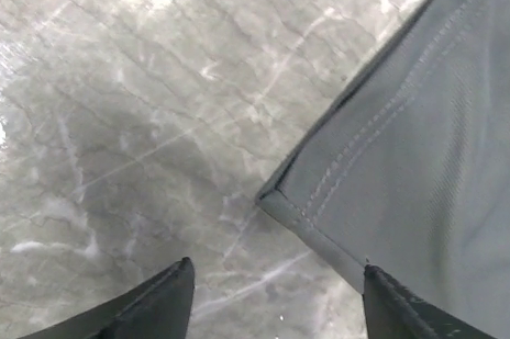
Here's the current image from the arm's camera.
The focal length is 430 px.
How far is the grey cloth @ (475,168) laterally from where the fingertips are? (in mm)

right: 87

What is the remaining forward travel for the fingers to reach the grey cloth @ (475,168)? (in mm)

62

